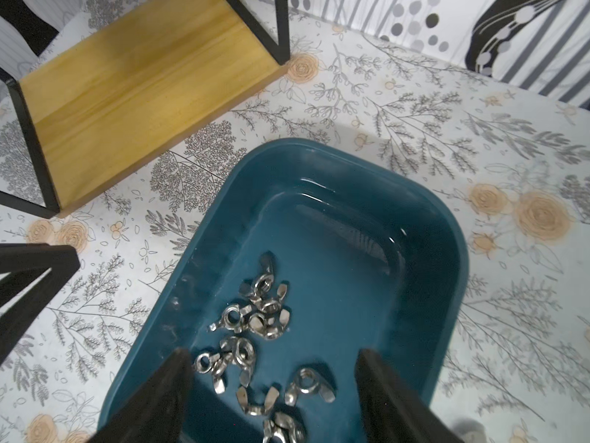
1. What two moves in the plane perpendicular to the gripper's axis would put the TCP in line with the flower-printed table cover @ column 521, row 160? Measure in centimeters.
22.2 right, 3.4 up
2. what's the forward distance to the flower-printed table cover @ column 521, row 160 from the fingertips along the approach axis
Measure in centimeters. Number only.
16.3
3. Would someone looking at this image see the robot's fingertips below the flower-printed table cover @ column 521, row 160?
yes
